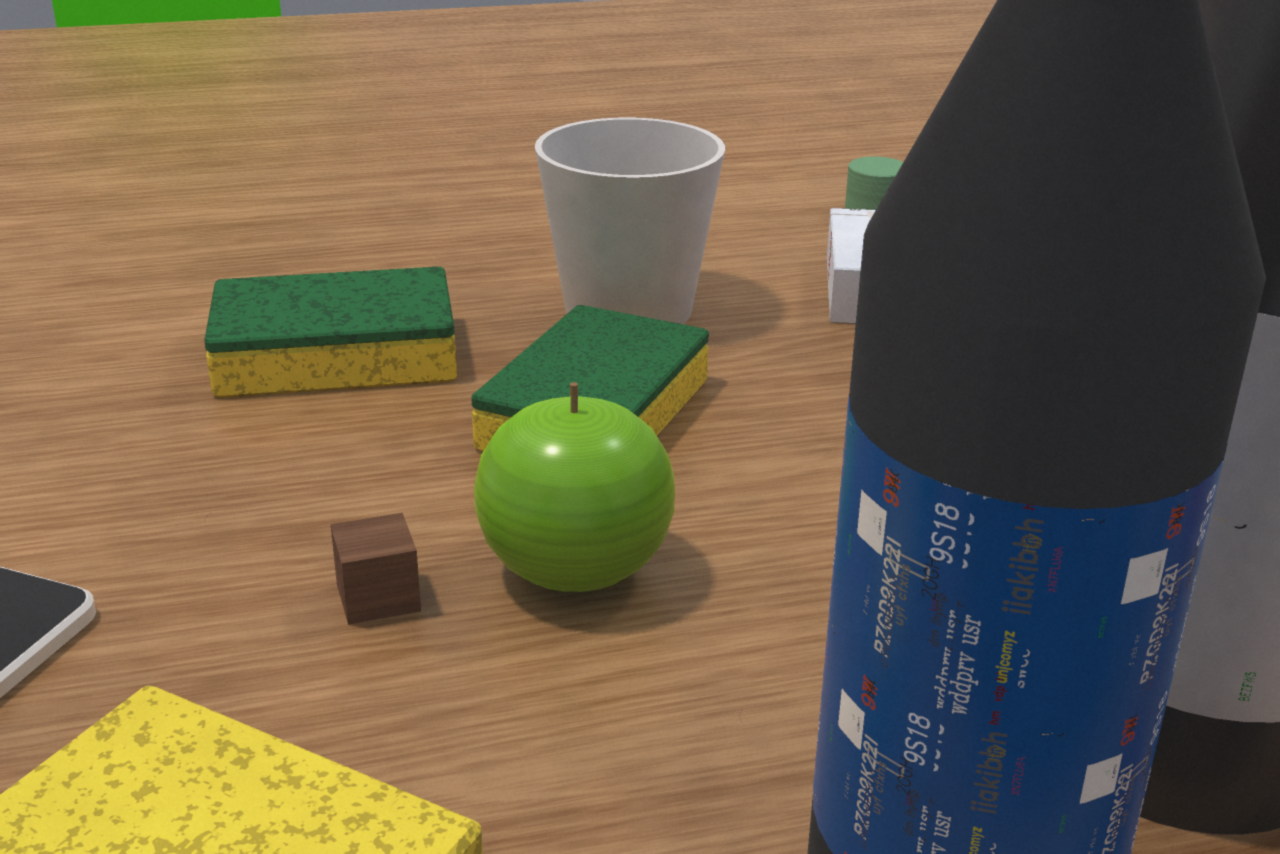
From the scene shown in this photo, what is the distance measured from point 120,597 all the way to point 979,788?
0.314m

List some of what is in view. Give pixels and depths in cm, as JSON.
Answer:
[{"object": "cube", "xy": [376, 568], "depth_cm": 48.0}]

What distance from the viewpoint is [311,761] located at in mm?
368

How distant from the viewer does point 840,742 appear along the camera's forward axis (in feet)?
1.082

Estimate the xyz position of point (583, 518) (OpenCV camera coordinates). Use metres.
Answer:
(-0.018, 0.029, 0.468)

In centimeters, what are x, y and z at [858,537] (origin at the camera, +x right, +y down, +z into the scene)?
(4.5, 2.3, 30.4)

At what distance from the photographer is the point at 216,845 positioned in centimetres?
34.3

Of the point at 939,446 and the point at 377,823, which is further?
the point at 377,823

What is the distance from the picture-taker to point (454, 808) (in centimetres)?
41.2

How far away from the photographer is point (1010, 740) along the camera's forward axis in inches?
11.74

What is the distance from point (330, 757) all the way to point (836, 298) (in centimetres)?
35.8

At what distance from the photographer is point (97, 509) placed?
54.7cm

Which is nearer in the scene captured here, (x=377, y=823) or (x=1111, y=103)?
(x=1111, y=103)

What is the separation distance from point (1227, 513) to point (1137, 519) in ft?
0.333

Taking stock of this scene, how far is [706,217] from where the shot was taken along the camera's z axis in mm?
671

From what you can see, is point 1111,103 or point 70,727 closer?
point 1111,103

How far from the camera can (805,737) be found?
1.443ft

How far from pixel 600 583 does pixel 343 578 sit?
0.084 m
